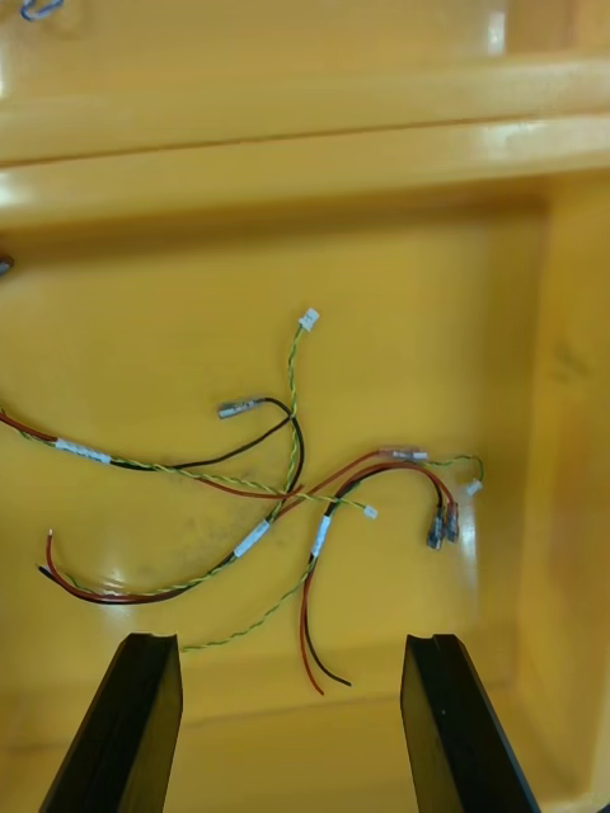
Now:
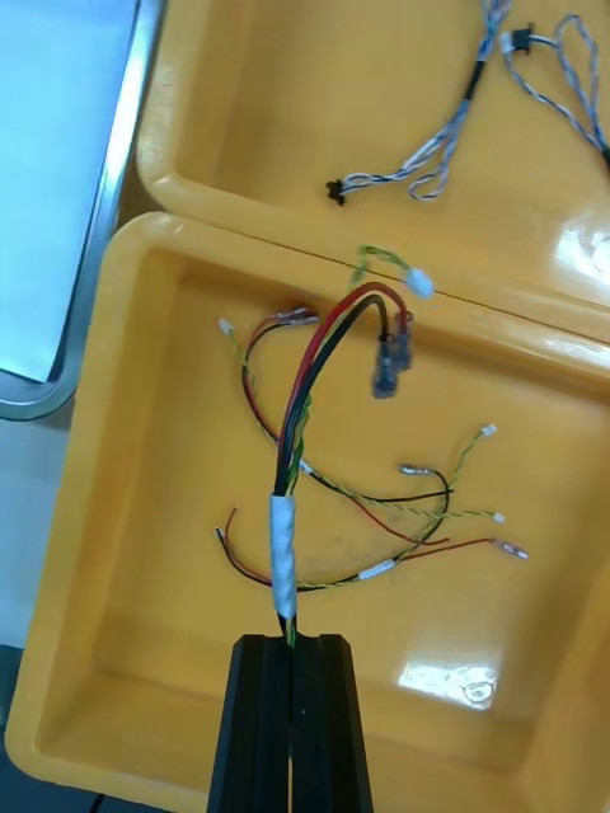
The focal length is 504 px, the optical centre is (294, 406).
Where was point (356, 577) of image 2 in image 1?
[232, 556]
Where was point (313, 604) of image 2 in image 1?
[198, 601]
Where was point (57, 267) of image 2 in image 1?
out of view
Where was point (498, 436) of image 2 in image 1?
[324, 322]
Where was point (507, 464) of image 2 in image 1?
[354, 352]
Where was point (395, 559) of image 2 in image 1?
[269, 519]
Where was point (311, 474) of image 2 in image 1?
[113, 462]
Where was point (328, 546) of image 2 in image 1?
[183, 534]
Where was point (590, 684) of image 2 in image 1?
[554, 572]
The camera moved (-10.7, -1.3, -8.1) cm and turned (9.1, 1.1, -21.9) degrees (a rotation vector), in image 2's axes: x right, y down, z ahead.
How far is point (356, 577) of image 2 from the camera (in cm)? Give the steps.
Same point in image 1: (232, 556)
Lens distortion: small
Corrected for the turn = (232, 556) rotated by (-9.1, -1.1, 21.9) degrees = (148, 608)
Disparity in x = 148 - 356 = -208 px
Pixels from centre = 148 - 294 = -146 px
Depth = (focal length × move right - pixels from centre × move ahead) / disparity = (504 × (-10.7) - (-146) × (-8.1)) / (-208) = (-5392.8 - 1182.6) / (-208) = -6575.4 / (-208) = 31.6 cm
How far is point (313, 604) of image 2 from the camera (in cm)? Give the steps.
Same point in image 1: (198, 601)
Lens distortion: small
Corrected for the turn = (198, 601) rotated by (-9.1, -1.1, 21.9) degrees = (94, 642)
Disparity in x = 94 - 313 = -219 px
Pixels from centre = 94 - 294 = -200 px
Depth = (focal length × move right - pixels from centre × move ahead) / disparity = (504 × (-10.7) - (-200) × (-8.1)) / (-219) = (-5392.8 - 1620) / (-219) = -7012.8 / (-219) = 32.0 cm
